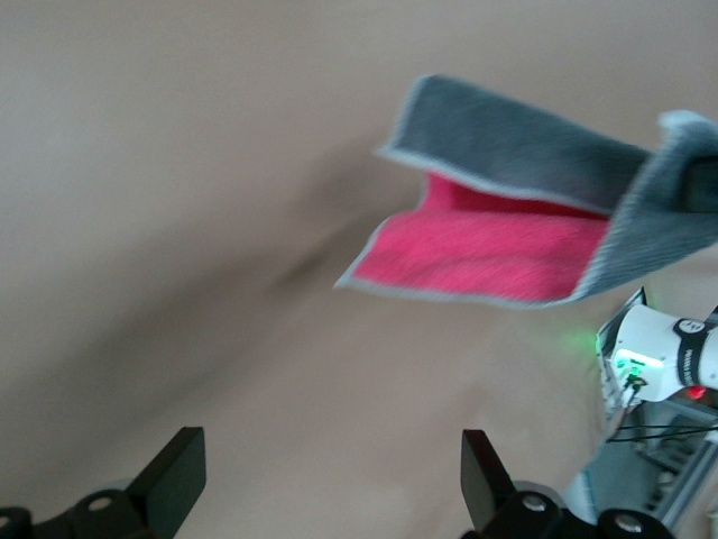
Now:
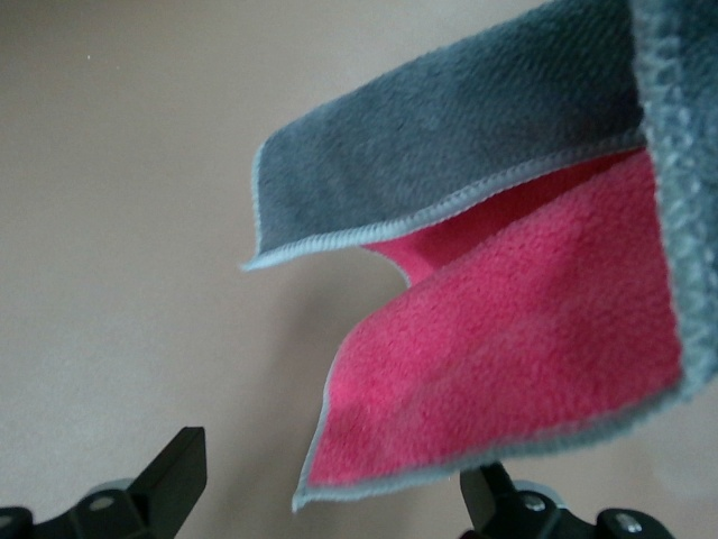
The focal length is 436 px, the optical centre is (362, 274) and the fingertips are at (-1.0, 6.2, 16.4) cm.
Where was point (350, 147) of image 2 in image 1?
[486, 131]
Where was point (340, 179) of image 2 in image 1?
[471, 140]
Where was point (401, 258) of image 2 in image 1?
[436, 188]
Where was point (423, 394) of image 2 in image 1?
[450, 264]
